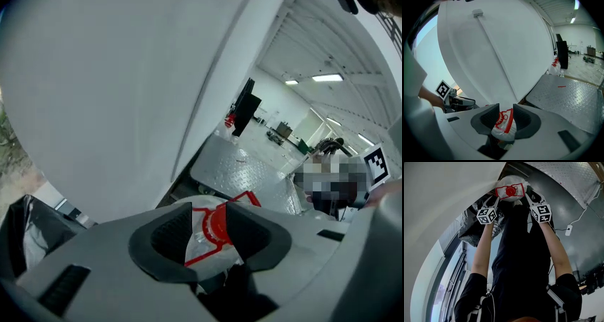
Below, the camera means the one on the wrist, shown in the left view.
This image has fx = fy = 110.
Question: Relative to the camera, is pixel (115, 98) nearer than pixel (176, 200)? Return a boolean.
Answer: true

Question: Work out how far pixel (188, 118) is from the camera's viewpoint. Give it in millimetres. Just the number.
Answer: 329

Question: how far away is pixel (188, 118) from pixel (275, 126)
Give it in millimetres. Just the number.
Answer: 6858

Question: Check the photo: how much farther is pixel (275, 126) than pixel (129, 113) in millimetres? Just the number.
Answer: 5157

Question: What's the camera's distance to pixel (277, 155) in millimetres? Just the number.
Answer: 2863

Question: Please tell me the depth of pixel (203, 97) as seen from the camera. Give it in millimetres. Just the number.
Answer: 311

Question: How far would I have to move to get from pixel (176, 200) to pixel (277, 155) in a straight line in millimetres? Just the number.
Answer: 3357

